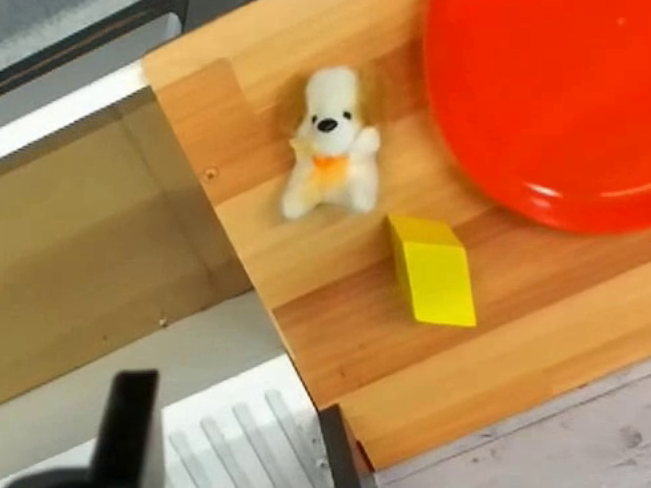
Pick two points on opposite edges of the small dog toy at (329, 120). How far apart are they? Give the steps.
Actual size ~ 5.9 cm
Edge pixels: (329, 68), (329, 205)
Apparent size = 205 - 68 = 137 px
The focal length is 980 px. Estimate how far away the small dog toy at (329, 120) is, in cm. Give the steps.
Distance from the camera = focal length * actual size / apparent size = 980 * 5.9 / 137 = 42.2 cm
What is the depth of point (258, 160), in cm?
45.5
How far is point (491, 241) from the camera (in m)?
0.459
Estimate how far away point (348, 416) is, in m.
0.487
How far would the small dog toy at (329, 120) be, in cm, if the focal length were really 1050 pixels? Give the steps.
Distance from the camera = focal length * actual size / apparent size = 1050 * 5.9 / 137 = 45.2 cm
